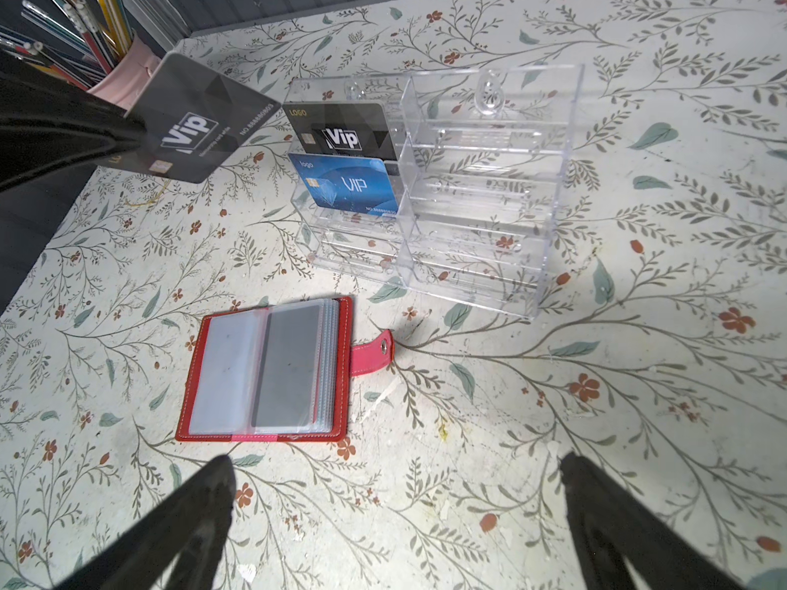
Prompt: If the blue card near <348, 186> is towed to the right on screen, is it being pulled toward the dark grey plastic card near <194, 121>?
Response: no

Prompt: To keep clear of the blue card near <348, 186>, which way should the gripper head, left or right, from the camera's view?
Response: right

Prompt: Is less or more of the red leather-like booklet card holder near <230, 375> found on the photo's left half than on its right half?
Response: more

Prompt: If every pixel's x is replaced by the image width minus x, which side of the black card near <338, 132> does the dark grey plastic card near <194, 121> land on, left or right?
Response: right

